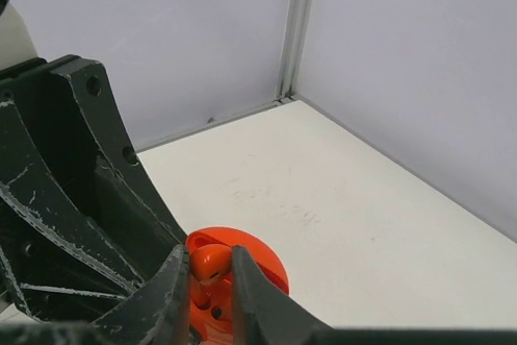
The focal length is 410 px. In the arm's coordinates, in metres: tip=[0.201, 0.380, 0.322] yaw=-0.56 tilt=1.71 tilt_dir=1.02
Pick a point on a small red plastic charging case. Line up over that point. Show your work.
Small red plastic charging case: at (215, 318)
Going straight down, the gripper lands at: (211, 255)
Error right in the picture ~ 0.003 m
Error up in the picture ~ -0.010 m
Picture right, in the arm's axes = (cos(yaw), sin(yaw)) = (cos(-0.56), sin(-0.56)) = (0.847, -0.531)
Picture up, in the arm's axes = (-sin(yaw), cos(yaw)) = (0.531, 0.847)
Move = error right * picture right + error up * picture up = 0.003 * (0.847, -0.531) + (-0.010) * (0.531, 0.847) = (-0.003, -0.010) m
New position = tip + move = (0.201, 0.380) + (-0.003, -0.010) = (0.198, 0.370) m
Distance to move = sqrt((-0.003)**2 + (-0.010)**2) = 0.010 m
Lined up before the move (within 0.02 m)? 0.010 < 0.02, so yes
